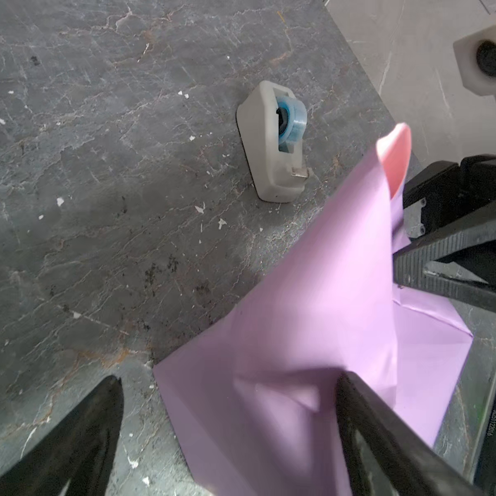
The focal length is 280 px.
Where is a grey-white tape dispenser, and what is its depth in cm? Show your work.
Pixel: (273, 141)
Opposite edges: (242, 142), (303, 140)
Span in pixels = √((303 - 242)² + (142 - 140)²) = 61 px
Real span ≈ 6.6 cm
Depth = focal length × real span / span in pixels = 280 × 6.6 / 61 = 30.3 cm
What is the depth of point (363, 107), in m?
0.514
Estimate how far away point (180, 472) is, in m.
0.181
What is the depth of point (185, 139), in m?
0.280
